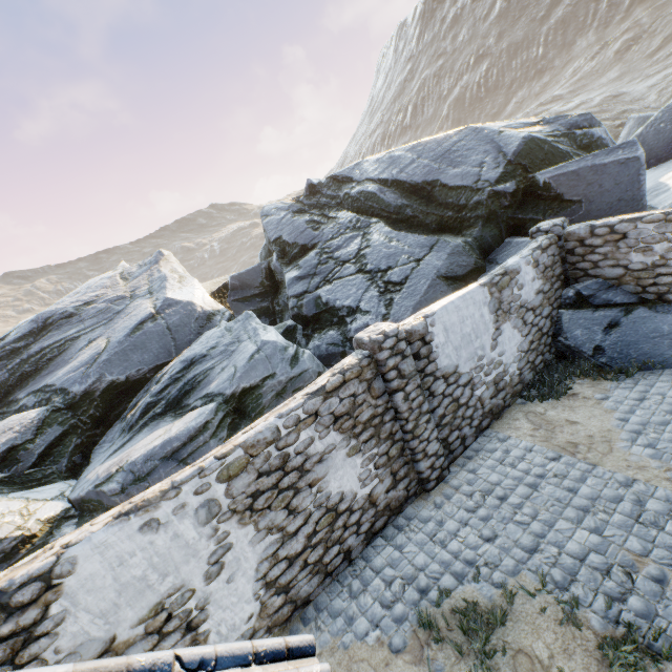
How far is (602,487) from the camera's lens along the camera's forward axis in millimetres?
5223

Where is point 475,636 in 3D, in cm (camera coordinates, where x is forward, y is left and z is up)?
(412, -171, -369)

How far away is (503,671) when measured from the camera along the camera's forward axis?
3752mm

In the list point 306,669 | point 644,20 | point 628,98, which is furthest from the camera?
point 644,20

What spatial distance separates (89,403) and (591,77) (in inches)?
2501

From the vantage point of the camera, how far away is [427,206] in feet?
40.1

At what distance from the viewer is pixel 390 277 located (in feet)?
33.1

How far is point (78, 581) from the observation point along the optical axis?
3668 millimetres

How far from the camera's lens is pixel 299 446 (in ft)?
16.3

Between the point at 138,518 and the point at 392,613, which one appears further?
the point at 392,613

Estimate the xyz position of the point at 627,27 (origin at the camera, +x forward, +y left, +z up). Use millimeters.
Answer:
(44438, -38536, 40758)

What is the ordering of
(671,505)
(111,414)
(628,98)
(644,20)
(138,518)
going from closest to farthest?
(138,518) < (671,505) < (111,414) < (628,98) < (644,20)

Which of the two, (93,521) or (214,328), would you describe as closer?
(93,521)

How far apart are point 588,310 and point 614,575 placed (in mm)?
5903

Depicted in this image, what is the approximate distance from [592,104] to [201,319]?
145 feet

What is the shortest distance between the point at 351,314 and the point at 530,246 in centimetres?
498

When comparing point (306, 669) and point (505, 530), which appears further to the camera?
point (505, 530)

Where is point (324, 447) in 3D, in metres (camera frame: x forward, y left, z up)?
(5.19, 0.17, -1.73)

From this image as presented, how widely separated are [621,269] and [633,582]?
642 centimetres

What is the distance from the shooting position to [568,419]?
22.0 feet

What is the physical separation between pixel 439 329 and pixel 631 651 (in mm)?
4542

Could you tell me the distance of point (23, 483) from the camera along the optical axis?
30.2 feet

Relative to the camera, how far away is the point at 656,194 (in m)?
9.98
